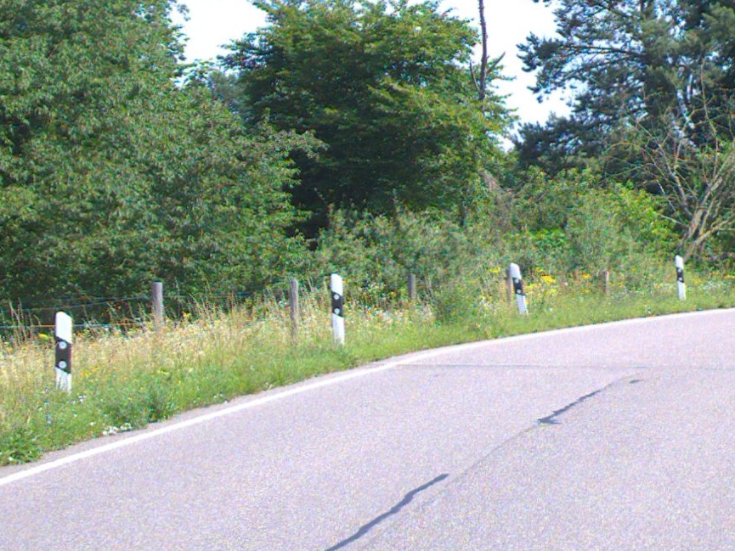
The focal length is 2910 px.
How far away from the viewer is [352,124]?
2424 inches

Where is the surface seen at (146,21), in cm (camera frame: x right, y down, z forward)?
(-401, -459, 5325)

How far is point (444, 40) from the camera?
59.2 metres

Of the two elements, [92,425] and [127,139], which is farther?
[127,139]

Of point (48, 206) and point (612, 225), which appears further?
point (612, 225)

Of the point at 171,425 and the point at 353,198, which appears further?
the point at 353,198

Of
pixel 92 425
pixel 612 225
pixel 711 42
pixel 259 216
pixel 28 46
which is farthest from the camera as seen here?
pixel 711 42

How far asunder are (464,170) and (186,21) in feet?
23.1

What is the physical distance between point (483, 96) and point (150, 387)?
120ft

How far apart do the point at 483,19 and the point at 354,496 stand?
43.5 metres

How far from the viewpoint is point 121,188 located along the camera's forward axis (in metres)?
51.2

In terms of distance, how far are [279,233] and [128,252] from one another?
358 cm

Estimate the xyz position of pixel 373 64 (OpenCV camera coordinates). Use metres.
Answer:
(0.12, -4.29, 59.45)

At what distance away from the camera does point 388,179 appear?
6138 cm

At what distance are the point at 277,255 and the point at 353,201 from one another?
6513 millimetres

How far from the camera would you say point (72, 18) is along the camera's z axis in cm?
5146

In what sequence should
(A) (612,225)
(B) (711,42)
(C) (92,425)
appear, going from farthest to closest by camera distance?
(B) (711,42) > (A) (612,225) > (C) (92,425)

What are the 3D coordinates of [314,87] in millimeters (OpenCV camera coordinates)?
(-1153, -4133, 64517)

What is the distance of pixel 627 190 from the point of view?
220 feet

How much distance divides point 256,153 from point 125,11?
360cm

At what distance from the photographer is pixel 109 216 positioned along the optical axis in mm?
53515

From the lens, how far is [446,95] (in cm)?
5797

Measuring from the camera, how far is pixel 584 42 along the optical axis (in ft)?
261
